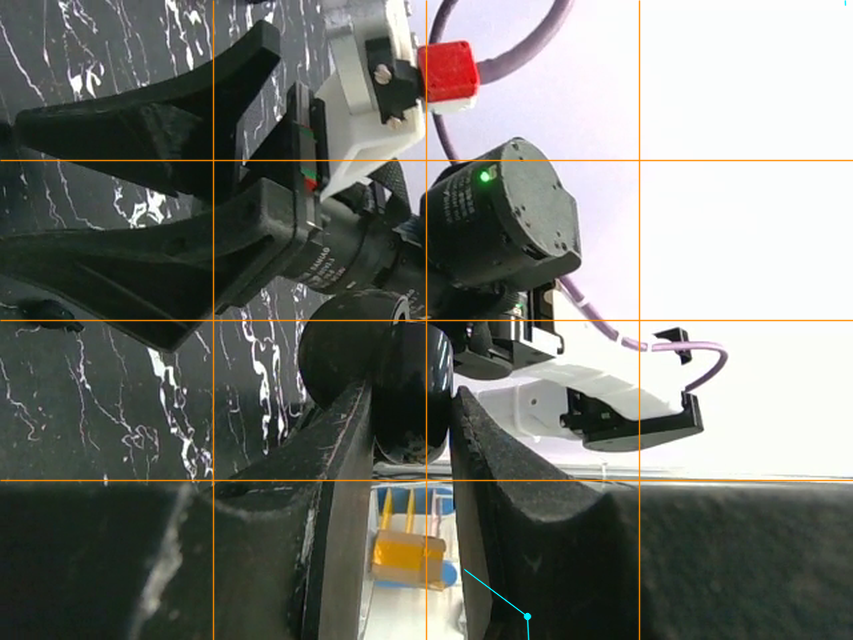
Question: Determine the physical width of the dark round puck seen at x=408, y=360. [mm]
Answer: 20mm

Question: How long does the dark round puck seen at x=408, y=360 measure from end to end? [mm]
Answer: 38mm

